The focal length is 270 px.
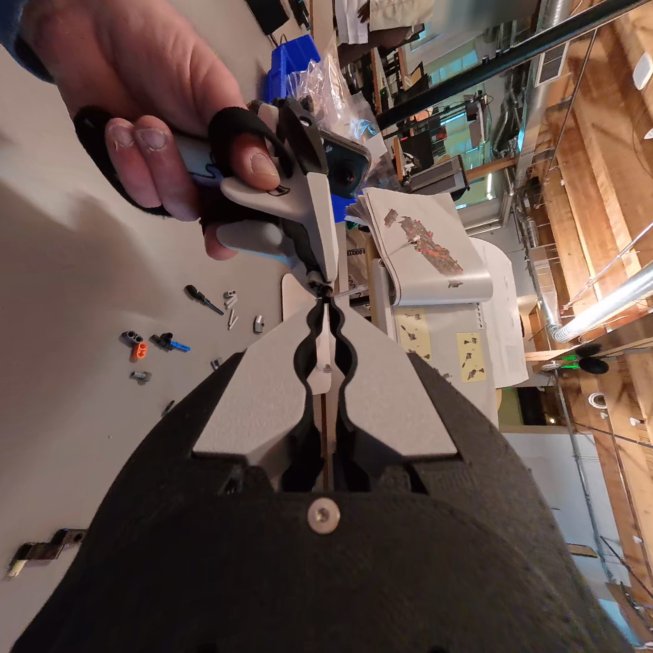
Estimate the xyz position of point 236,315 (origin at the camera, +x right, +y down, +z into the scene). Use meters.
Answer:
(-0.126, -0.015, 0.383)

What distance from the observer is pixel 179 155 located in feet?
0.517

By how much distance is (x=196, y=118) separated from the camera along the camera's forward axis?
0.158 meters

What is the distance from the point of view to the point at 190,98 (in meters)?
0.152

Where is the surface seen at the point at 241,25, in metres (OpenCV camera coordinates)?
(-0.153, -0.540, 0.491)

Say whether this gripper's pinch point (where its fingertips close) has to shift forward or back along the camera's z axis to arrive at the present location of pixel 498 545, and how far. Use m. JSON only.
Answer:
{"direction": "back", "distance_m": 0.106}

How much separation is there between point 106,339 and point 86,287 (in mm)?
47

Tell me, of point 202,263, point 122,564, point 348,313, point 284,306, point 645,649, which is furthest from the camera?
point 645,649

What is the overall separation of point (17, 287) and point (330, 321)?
23.5 cm

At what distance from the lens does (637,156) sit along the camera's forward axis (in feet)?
11.940

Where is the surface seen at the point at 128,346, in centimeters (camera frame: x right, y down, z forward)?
(-18.5, 1.9, 25.7)

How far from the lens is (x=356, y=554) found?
0.045 metres

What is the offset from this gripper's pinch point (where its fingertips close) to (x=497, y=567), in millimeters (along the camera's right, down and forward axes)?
(27, 53, -109)

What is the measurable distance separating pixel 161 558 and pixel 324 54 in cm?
71.8

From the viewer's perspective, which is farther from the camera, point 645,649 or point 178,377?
point 645,649

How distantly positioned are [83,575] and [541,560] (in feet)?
0.254

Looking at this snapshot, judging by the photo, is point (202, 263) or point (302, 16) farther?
point (302, 16)

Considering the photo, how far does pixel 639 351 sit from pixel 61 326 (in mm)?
6411

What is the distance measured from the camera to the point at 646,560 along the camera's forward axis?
4.433 meters

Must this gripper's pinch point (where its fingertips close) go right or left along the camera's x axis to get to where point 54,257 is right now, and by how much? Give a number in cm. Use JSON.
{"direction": "left", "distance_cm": 21.7}

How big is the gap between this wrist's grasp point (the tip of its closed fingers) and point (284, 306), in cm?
33.9

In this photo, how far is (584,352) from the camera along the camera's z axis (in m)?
4.513

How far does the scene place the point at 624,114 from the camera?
3.811m

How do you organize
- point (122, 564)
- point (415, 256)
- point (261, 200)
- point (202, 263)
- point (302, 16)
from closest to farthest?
point (122, 564)
point (261, 200)
point (202, 263)
point (415, 256)
point (302, 16)

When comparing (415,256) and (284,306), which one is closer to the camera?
(415,256)

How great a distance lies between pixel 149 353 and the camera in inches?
10.72

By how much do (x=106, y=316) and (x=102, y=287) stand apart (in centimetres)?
2.6
